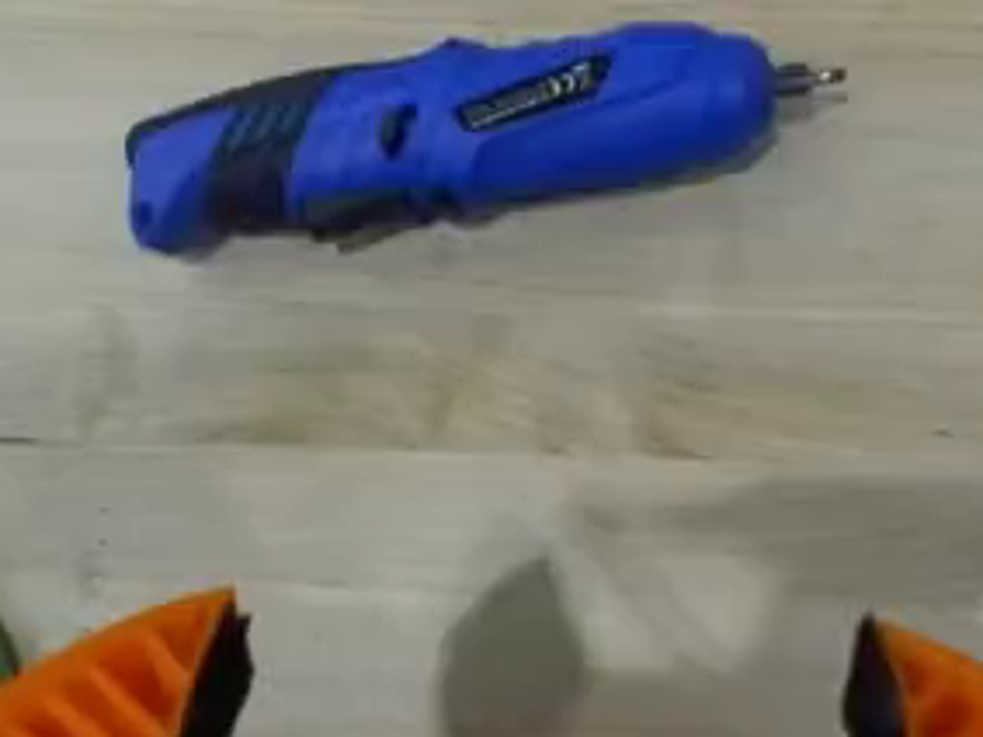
What does the screwdriver measure lengthwise, in cm?
22.4 centimetres.
Width of the screwdriver please. Measure in cm.
5.2 centimetres.
What's the camera's distance to the screwdriver, in cm?
38.7 centimetres.
